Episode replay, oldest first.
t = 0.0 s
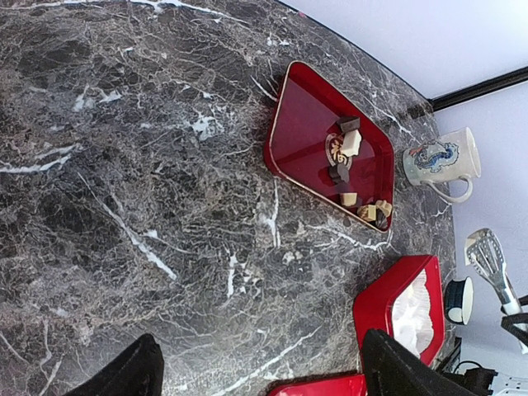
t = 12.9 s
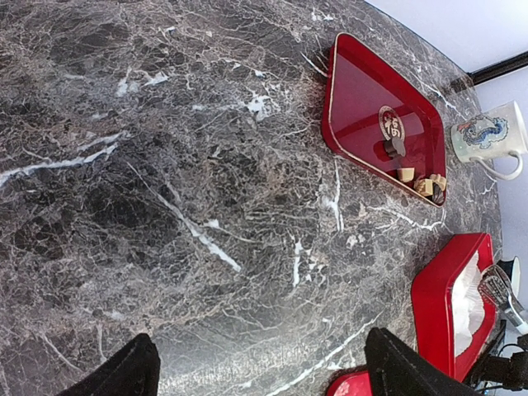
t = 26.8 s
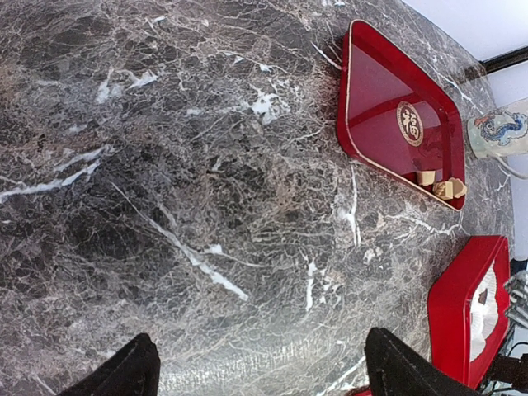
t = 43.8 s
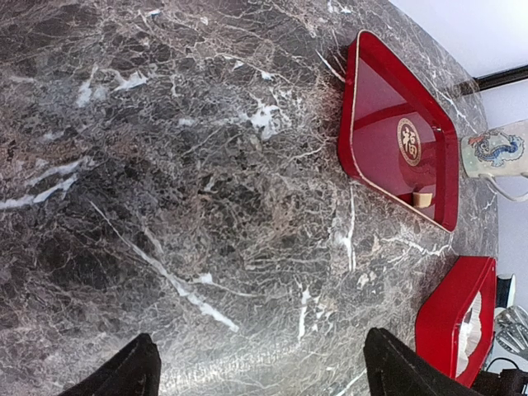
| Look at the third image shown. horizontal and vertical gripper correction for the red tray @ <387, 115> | 13.6 cm to the right; 5.8 cm up |
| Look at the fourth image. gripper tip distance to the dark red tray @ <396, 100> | 29.6 cm |
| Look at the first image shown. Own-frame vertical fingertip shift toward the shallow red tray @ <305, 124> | up |
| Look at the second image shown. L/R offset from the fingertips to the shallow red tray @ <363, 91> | 12.6 cm to the right |
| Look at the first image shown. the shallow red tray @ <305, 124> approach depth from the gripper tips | 28.8 cm |
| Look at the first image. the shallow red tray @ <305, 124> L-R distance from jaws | 5.7 cm to the right |
